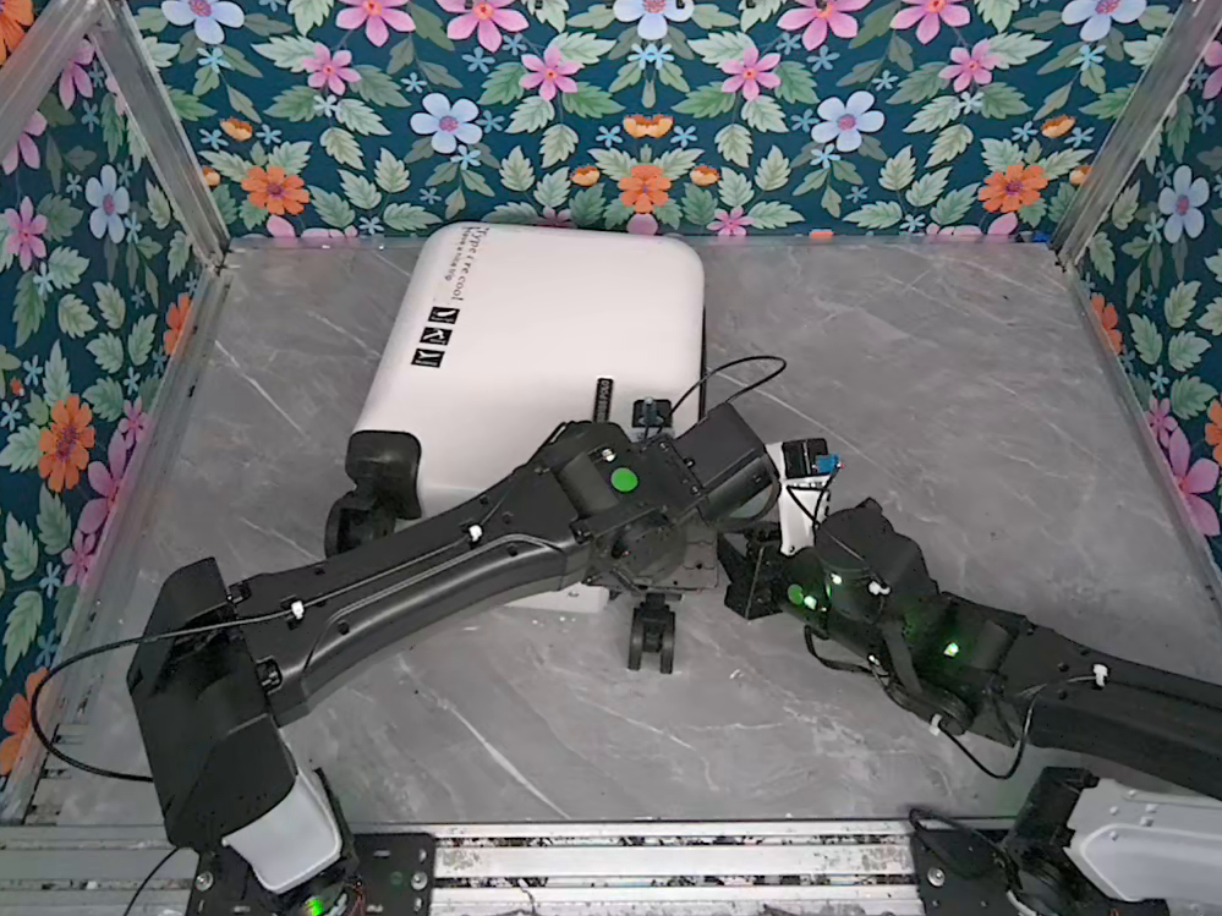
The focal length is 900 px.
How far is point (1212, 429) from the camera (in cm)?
99.4
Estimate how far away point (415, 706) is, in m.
0.849
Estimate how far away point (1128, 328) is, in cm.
114.1
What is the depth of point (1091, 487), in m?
0.990
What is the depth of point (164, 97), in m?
1.074
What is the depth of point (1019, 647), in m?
0.592
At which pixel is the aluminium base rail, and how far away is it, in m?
(740, 884), 0.759 m
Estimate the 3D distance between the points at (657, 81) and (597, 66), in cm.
7.5
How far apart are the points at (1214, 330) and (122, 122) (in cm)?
126.6
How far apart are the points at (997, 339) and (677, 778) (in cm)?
66.0
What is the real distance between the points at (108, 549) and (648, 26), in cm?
84.3
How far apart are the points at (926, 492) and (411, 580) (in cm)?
70.1
